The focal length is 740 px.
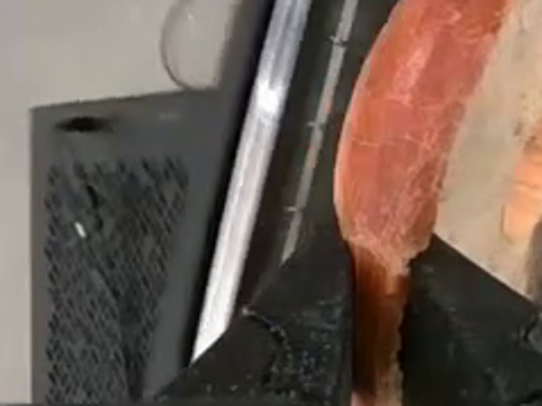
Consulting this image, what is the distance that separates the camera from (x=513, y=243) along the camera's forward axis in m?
0.142

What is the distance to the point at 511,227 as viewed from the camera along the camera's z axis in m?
0.141

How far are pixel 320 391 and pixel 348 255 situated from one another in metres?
0.033

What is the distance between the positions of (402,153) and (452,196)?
20mm

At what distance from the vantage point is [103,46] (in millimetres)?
1486

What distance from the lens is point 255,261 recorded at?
17.5cm

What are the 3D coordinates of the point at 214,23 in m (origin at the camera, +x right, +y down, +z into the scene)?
(-0.105, -0.336, 1.356)

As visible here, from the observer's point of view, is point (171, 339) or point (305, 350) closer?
point (305, 350)

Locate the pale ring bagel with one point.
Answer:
[468, 100]

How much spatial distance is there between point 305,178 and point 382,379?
80 mm

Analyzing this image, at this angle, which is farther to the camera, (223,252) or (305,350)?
(223,252)

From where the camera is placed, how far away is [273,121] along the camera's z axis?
0.561 feet

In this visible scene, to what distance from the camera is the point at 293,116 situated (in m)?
0.170

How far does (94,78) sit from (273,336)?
149.5 cm

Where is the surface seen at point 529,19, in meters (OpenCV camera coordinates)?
(0.041, -0.029, 0.111)

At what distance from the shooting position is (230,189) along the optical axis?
6.98 inches

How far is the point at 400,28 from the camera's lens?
9.9cm

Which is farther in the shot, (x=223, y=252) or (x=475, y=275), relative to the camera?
(x=223, y=252)
